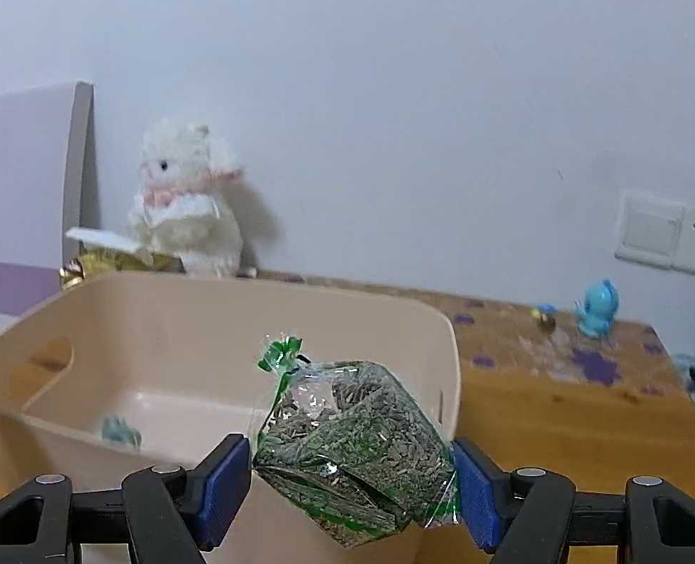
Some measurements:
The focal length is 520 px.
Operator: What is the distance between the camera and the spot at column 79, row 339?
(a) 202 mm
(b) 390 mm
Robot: b
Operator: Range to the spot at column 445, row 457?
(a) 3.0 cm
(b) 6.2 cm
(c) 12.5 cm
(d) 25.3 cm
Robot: c
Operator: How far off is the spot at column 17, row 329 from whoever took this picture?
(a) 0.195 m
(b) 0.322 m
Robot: b
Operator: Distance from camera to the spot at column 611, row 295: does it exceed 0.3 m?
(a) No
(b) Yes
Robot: b
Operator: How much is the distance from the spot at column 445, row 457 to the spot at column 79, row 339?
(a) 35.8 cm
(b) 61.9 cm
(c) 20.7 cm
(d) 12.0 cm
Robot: a
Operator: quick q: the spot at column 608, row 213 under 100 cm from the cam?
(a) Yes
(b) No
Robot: a
